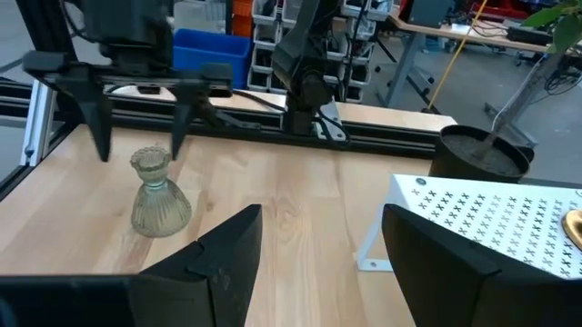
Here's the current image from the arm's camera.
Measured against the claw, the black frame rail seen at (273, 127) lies left.
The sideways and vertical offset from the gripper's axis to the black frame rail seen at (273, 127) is 4.5 cm to the left and 6.5 cm down.
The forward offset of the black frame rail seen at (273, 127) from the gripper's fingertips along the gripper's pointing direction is 41.6 cm.
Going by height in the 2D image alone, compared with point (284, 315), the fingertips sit higher.
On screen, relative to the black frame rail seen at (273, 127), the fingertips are lower.
